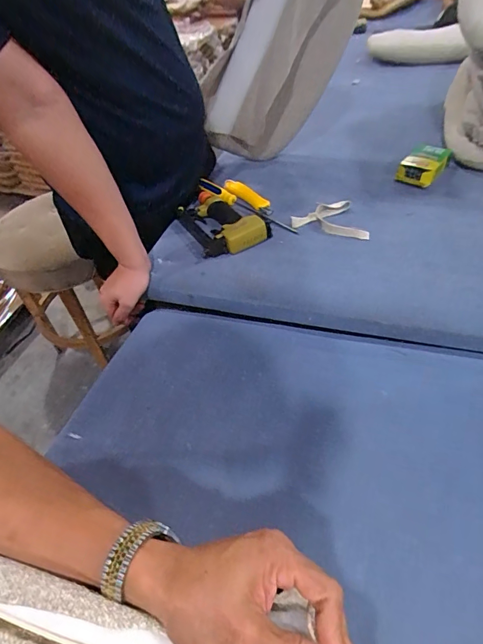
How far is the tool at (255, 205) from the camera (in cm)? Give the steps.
Opposite edges: (200, 182), (297, 231)
Real span across the line of sight ≈ 23.6 cm
Span in pixels = √((297 − 200)² + (231 − 182)²) = 109 px
Focal length ≈ 400 px
Distance from the camera = focal length × real span ÷ span in pixels = 400 × 23.6 ÷ 109 = 86.6 cm
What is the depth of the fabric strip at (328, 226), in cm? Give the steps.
Opposite edges: (290, 220), (369, 233)
Real span across the line of sight ≈ 15.9 cm
Span in pixels = √((369 − 290)² + (233 − 220)²) = 80 px
Distance from the camera = focal length × real span ÷ span in pixels = 400 × 15.9 ÷ 80 = 79.5 cm
